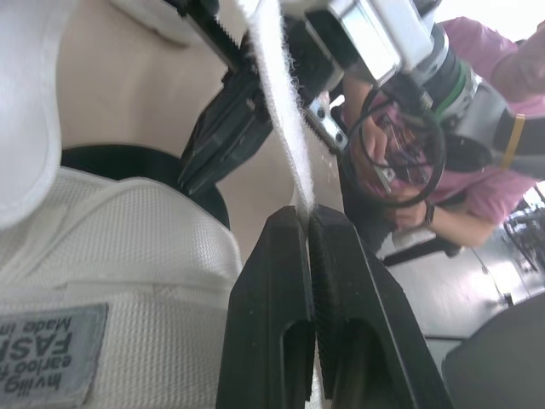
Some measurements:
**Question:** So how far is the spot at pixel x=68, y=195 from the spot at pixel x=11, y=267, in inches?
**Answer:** 1.5

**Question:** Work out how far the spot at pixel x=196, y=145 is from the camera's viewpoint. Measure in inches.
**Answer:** 6.2

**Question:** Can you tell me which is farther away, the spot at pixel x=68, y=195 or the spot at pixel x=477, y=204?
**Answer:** spot at pixel x=477, y=204

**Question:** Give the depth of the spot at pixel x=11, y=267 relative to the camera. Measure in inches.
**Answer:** 3.4

